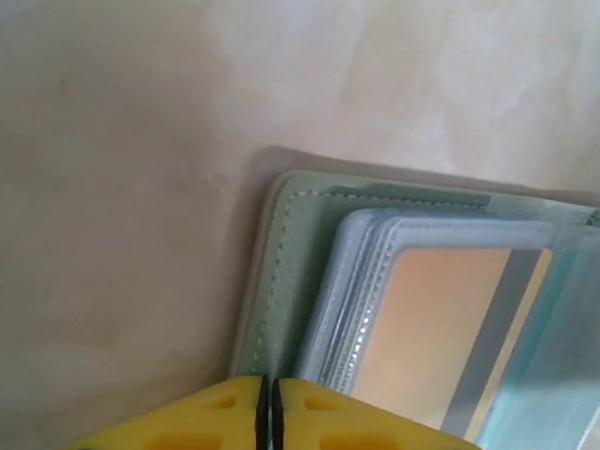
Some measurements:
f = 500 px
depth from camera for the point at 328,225 0.091 meters.
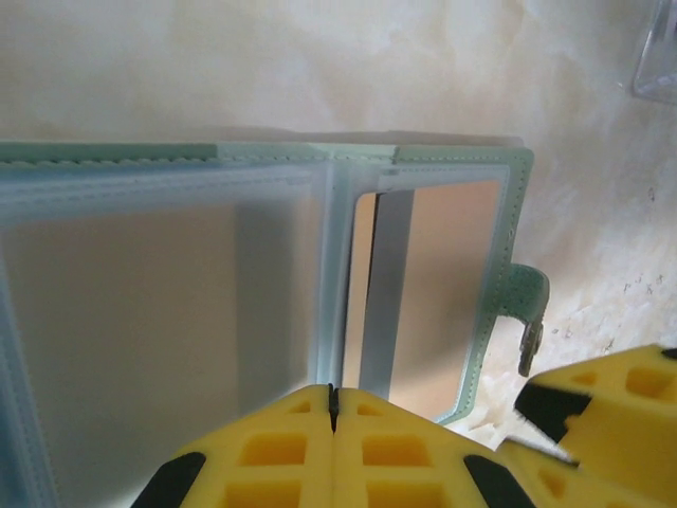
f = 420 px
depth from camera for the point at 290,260 0.100 meters.
